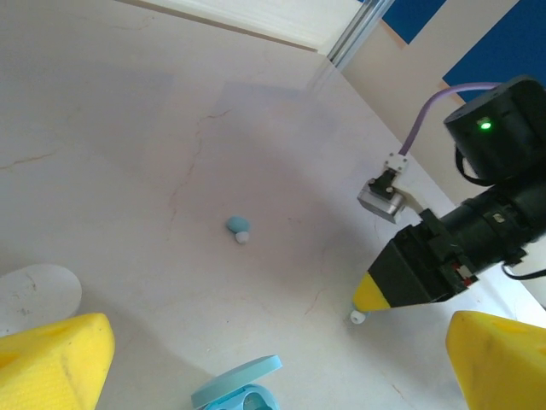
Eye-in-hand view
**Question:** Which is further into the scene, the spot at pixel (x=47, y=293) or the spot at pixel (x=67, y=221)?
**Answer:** the spot at pixel (x=67, y=221)

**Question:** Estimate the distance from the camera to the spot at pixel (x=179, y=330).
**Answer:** about 0.237 m

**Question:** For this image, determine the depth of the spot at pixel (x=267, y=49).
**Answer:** about 0.644 m

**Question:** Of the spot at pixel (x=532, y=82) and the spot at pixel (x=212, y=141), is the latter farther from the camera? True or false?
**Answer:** true

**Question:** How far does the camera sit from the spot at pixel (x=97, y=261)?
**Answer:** about 0.237 m

